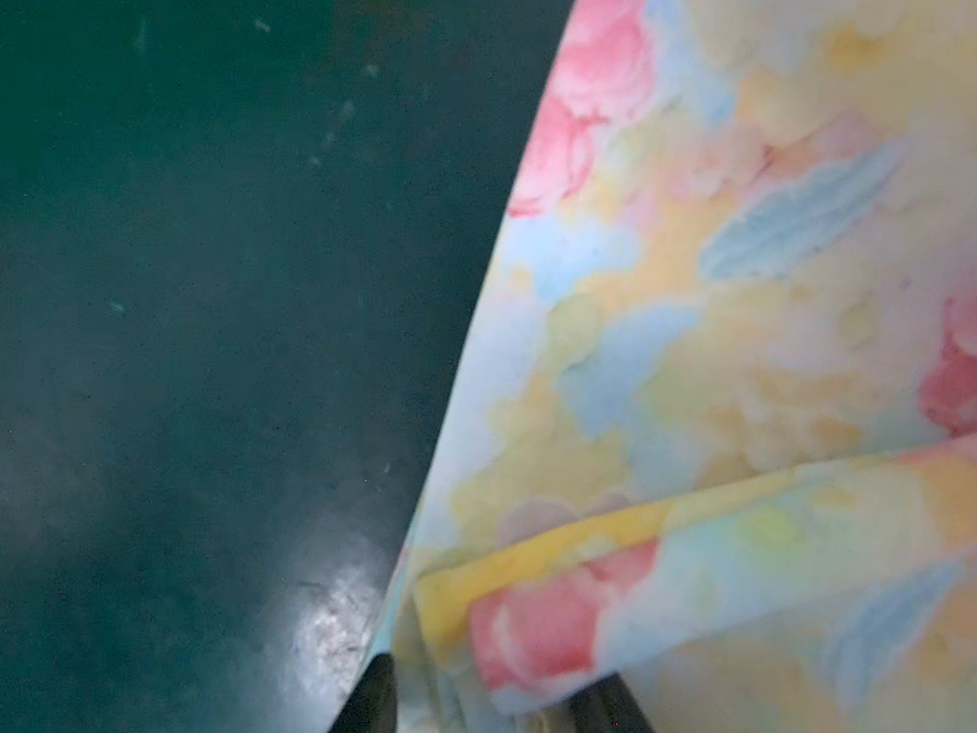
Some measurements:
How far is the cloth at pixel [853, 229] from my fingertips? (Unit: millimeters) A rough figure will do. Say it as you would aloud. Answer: one hundred two millimetres
